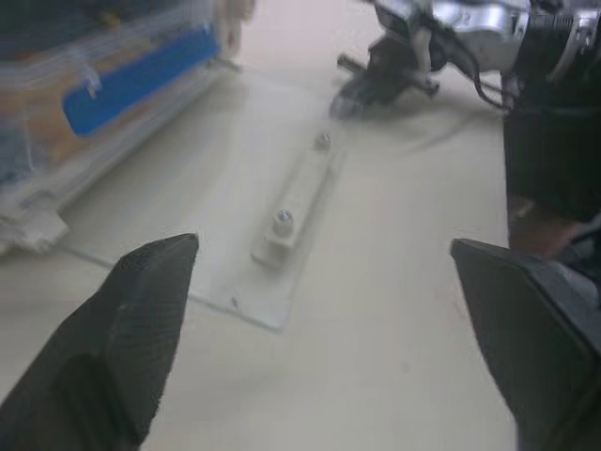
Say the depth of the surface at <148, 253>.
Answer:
80 millimeters
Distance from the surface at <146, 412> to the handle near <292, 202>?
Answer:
204 millimeters
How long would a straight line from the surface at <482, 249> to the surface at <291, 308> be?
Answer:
147 millimeters
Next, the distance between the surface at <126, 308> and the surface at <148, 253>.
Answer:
19 millimeters
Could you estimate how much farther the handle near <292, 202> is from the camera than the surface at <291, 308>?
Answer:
46 millimeters
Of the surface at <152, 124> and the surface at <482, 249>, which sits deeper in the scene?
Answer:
the surface at <152, 124>
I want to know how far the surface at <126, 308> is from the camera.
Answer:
62 millimeters
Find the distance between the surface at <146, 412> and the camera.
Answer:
68 millimeters
